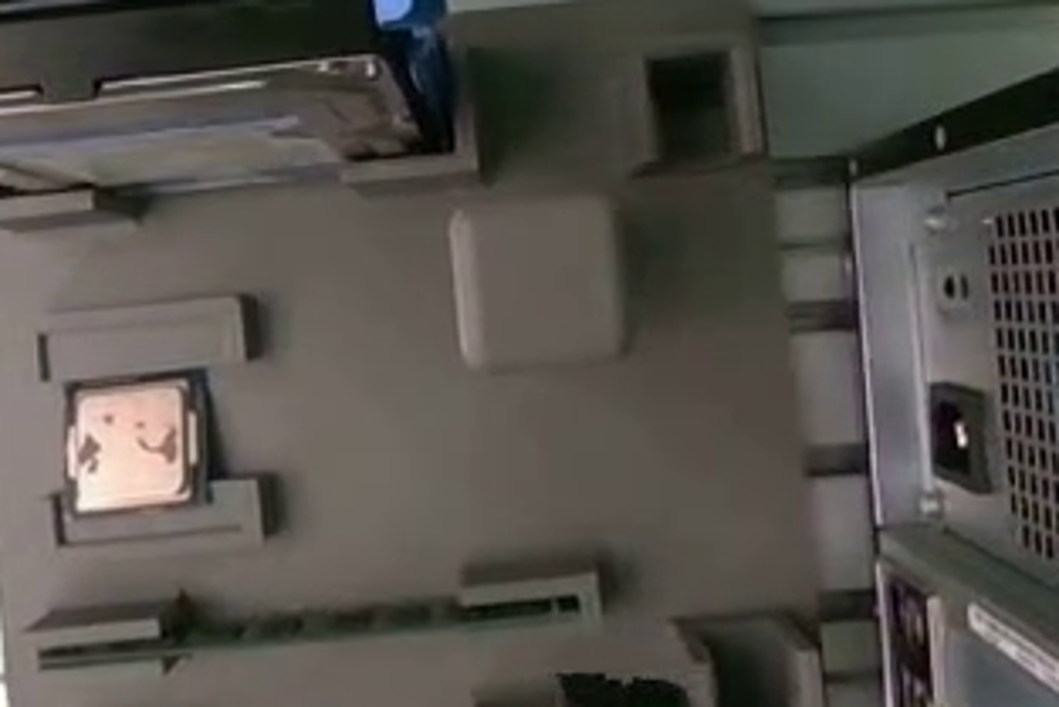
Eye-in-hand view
1. Does the small chip at pixel (130, 431) measure less than 2 cm from side to side?
no
